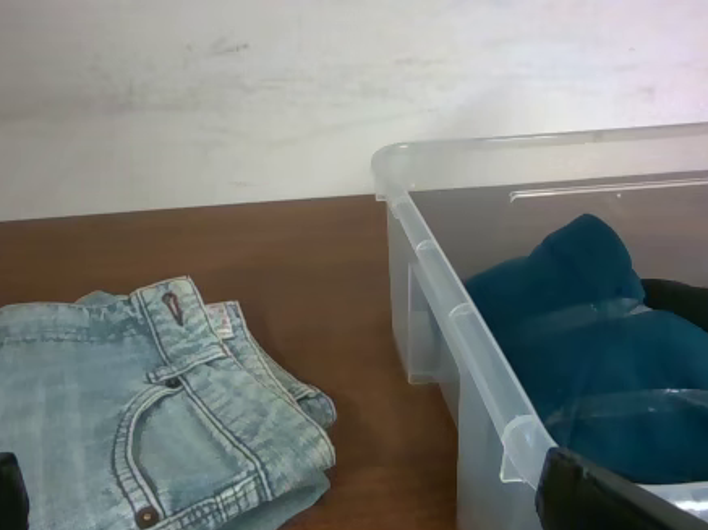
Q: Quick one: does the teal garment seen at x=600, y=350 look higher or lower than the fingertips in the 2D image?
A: higher
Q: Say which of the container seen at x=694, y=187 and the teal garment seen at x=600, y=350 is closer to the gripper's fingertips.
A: teal garment
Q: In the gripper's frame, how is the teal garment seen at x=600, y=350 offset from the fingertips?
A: right by 160 mm, down by 71 mm, forward by 155 mm
